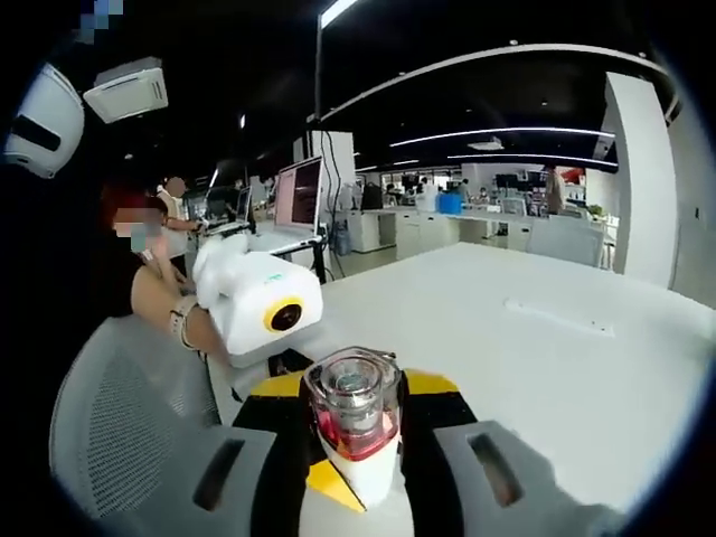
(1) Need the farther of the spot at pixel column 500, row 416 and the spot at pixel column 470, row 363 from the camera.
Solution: the spot at pixel column 470, row 363
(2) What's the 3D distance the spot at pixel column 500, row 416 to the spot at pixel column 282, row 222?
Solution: 0.847 m
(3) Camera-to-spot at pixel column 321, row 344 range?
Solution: 0.179 m
